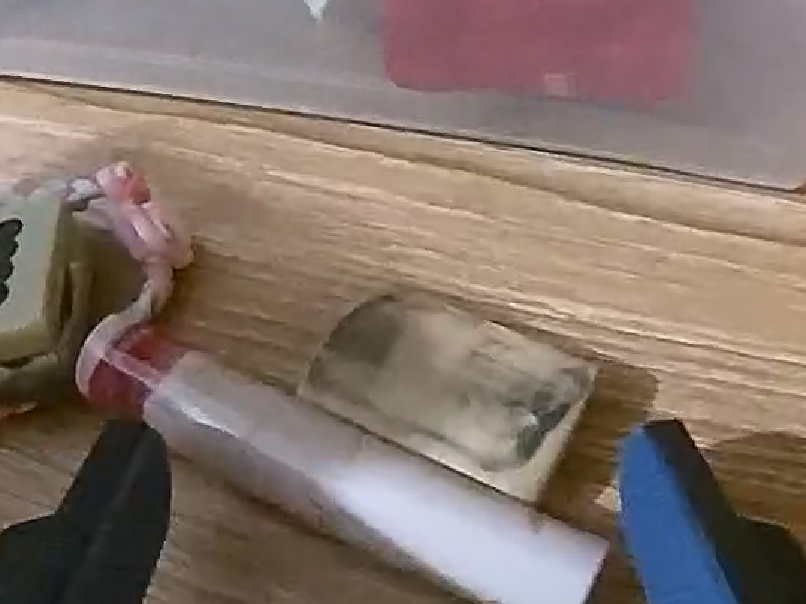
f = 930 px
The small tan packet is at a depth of 0.131 meters.
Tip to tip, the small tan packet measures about 0.039 meters.
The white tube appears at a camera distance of 0.120 meters.
